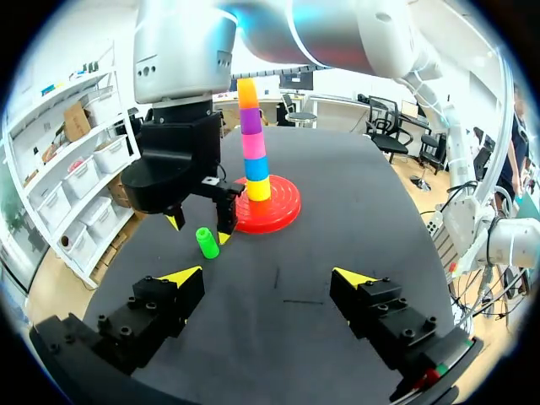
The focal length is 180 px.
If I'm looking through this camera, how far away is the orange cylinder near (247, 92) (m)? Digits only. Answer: 0.235
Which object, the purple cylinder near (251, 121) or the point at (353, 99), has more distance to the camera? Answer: point at (353, 99)
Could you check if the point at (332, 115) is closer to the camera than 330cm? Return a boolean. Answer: True
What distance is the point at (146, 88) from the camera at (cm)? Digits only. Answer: 8.3
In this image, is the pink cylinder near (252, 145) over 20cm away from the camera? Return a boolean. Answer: True
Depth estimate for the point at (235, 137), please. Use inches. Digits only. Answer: 32.8
